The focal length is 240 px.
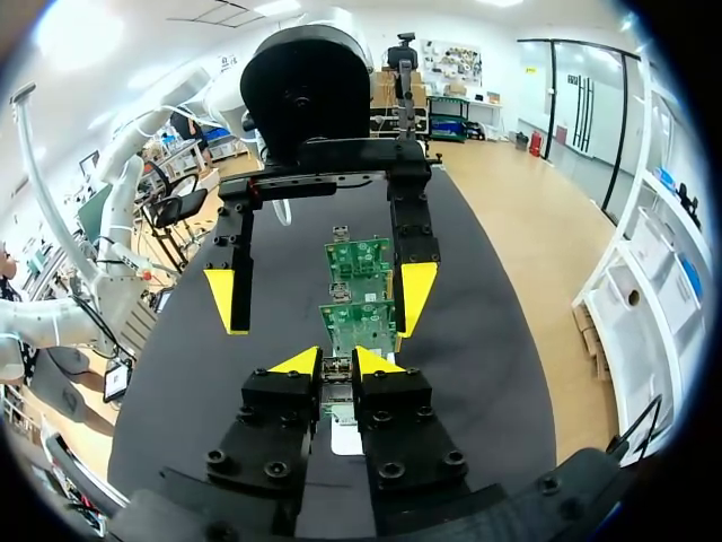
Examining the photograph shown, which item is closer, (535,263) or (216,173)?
(535,263)

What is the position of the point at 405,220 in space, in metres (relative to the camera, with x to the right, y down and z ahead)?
(0.032, -0.024, 0.126)

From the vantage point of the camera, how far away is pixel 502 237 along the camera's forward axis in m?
1.472

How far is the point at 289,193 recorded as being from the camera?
6.20 inches

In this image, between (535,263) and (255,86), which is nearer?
(255,86)

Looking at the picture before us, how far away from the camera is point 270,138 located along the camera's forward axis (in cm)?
12.2

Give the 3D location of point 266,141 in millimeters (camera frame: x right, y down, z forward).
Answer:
(-49, -76, 127)

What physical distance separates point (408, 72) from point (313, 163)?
237.3cm

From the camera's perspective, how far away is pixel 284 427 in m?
0.061

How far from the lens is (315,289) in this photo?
15.43 inches

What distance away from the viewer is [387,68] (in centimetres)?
243.8

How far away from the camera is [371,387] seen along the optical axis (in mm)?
76

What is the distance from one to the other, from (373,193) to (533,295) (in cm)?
120.7

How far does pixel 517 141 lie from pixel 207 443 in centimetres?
468.8

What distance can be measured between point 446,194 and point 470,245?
0.204m

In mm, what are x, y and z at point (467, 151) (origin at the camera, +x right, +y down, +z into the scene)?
(1670, -1570, 2748)

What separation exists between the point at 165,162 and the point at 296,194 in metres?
3.169

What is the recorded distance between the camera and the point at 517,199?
71.23 inches

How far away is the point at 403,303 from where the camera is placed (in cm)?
11.6

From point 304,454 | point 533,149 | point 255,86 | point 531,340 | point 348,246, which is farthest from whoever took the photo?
point 533,149

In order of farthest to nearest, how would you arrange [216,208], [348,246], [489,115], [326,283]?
[489,115]
[216,208]
[326,283]
[348,246]

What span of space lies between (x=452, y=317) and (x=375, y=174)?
260 mm

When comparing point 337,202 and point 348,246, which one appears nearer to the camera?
point 348,246
